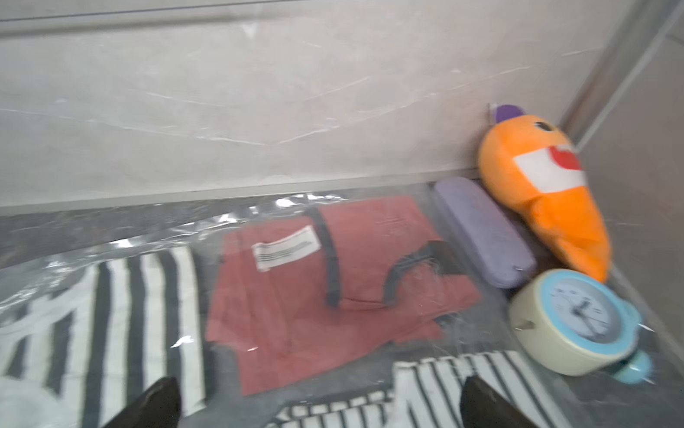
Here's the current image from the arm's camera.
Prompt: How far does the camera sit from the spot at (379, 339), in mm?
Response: ~301 millimeters

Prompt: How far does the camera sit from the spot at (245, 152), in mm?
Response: ~427 millimeters

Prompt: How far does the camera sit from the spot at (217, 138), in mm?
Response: ~404 millimeters

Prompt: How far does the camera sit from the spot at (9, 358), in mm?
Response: ~279 millimeters

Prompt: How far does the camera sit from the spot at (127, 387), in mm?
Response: ~268 millimeters

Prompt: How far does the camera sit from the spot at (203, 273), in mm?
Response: ~348 millimeters

